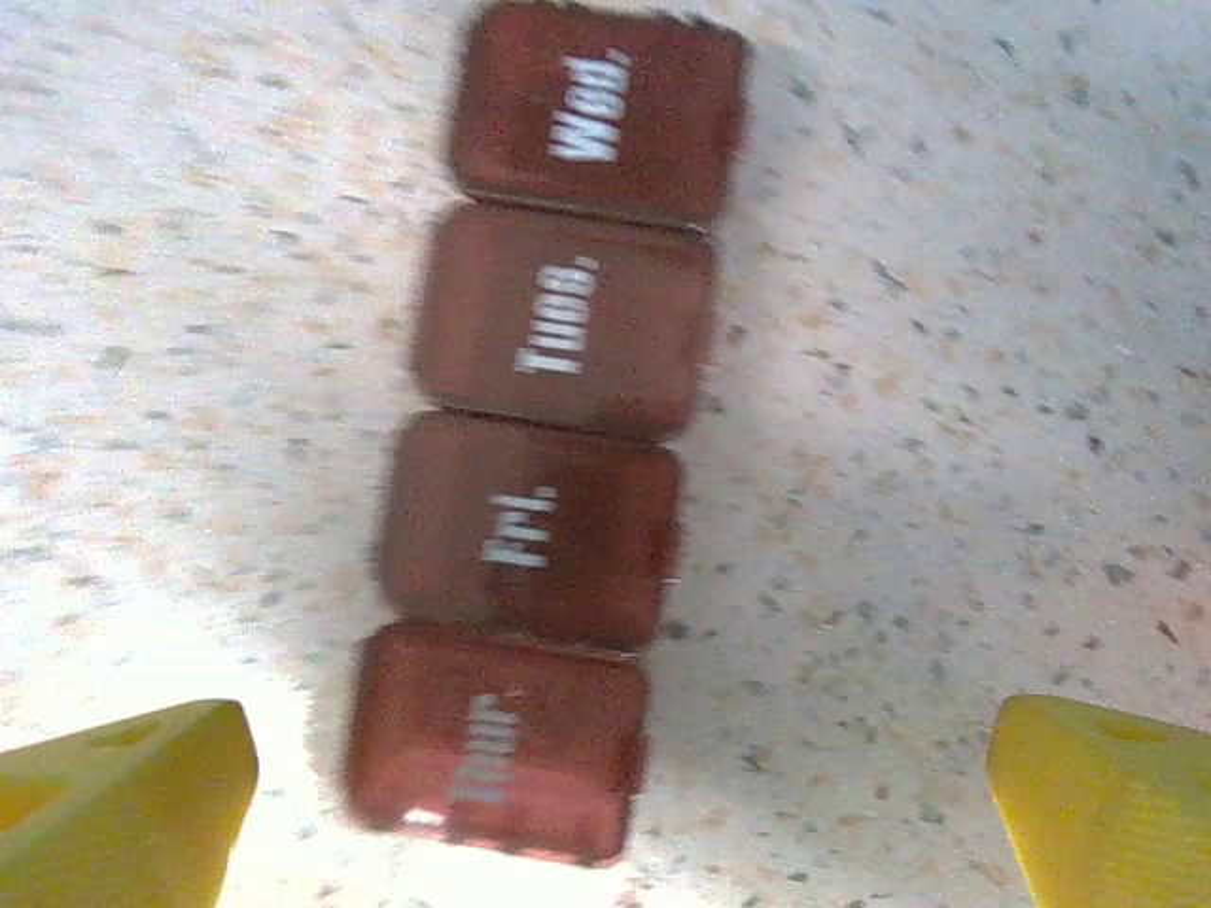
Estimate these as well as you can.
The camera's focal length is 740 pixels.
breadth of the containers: 27 mm
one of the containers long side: 39 mm
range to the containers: 99 mm
